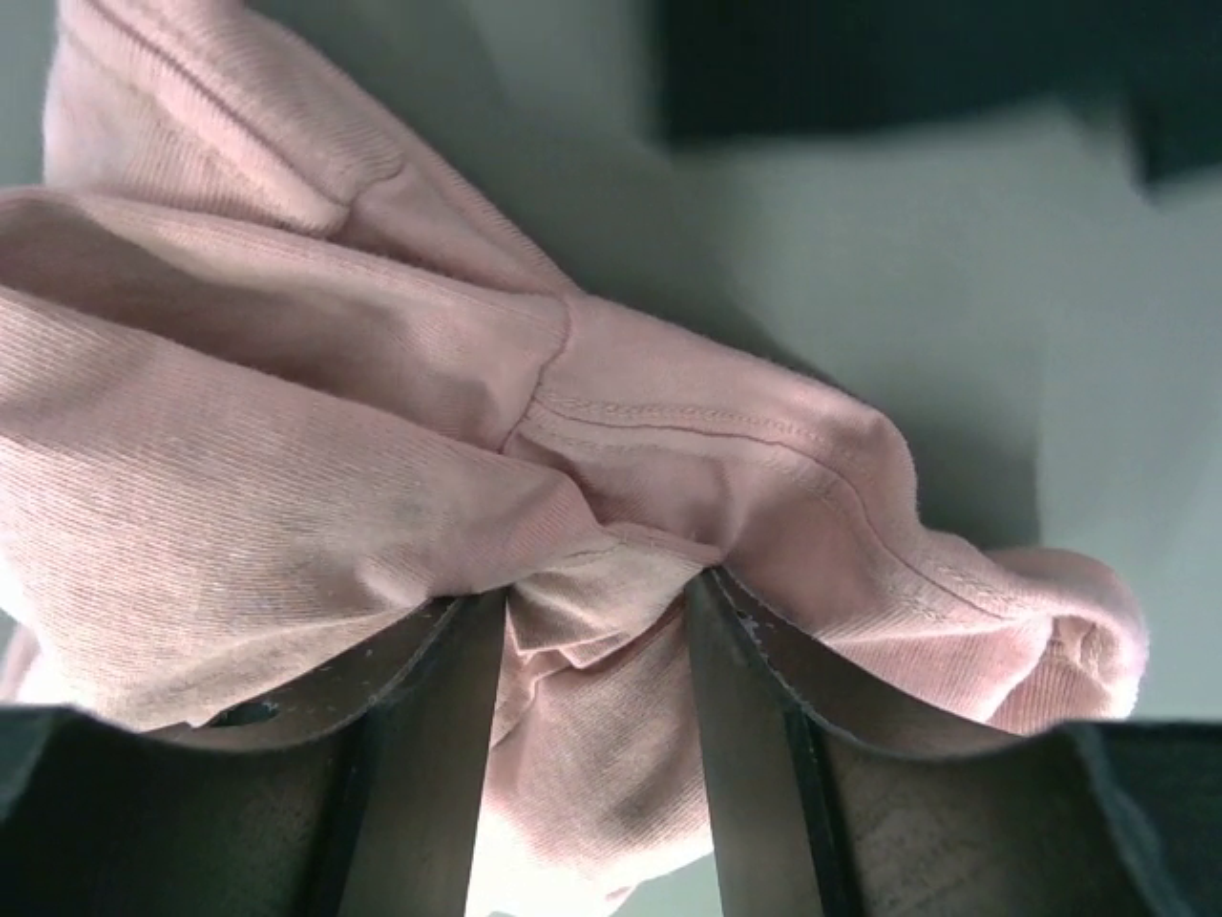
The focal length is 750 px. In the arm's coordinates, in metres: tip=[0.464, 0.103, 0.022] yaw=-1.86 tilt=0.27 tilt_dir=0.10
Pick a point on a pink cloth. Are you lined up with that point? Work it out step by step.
Pink cloth: at (312, 402)
Going straight down, the gripper lands at: (592, 566)
Error right in the image ≈ -0.037 m
Error up in the image ≈ 0.048 m
Image right, in the arm's axes = (cos(yaw), sin(yaw)) = (cos(-1.86), sin(-1.86)) = (-0.285, -0.958)
Image up, in the arm's axes = (-sin(yaw), cos(yaw)) = (0.958, -0.285)
Move = error right × image right + error up × image up = -0.037 × (-0.285, -0.958) + 0.048 × (0.958, -0.285) = (0.057, 0.022) m
Goal = tip + move = (0.464, 0.103) + (0.057, 0.022) = (0.521, 0.125) m
Distance to move = √(0.057² + 0.022²) = 0.061 m
Lined up (within 0.02 m)? 0.061 ≥ 0.02, so no
